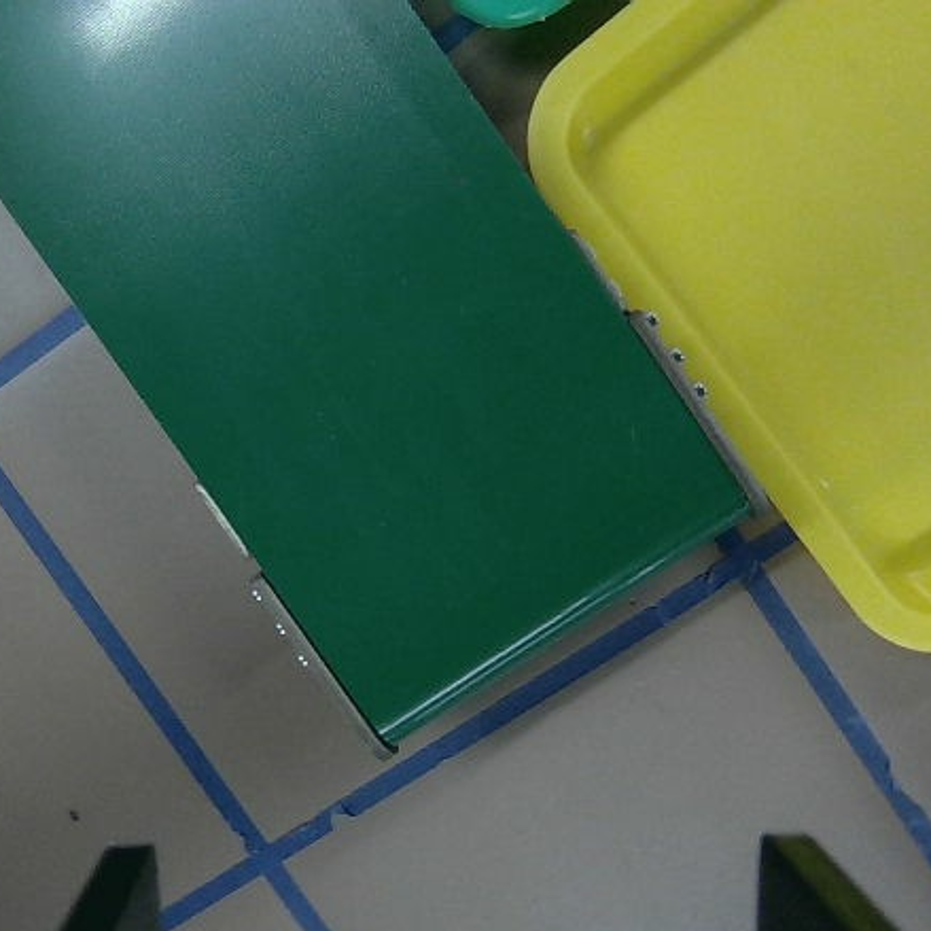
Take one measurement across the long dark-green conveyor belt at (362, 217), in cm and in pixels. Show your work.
Actual span: about 14.7 cm
Edges: (129, 380), (491, 128)
Span in the image = sqrt((491 - 129)^2 + (380 - 128)^2) = 441 px
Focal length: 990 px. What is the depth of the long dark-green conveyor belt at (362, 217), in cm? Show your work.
Distance = focal length * actual span / span in the image = 990 * 14.7 / 441 = 33.0 cm
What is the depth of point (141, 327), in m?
0.337
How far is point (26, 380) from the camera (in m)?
0.416
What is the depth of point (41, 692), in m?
0.432
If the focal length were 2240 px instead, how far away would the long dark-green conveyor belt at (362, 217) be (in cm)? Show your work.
Distance = focal length * actual span / span in the image = 2240 * 14.7 / 441 = 74.7 cm
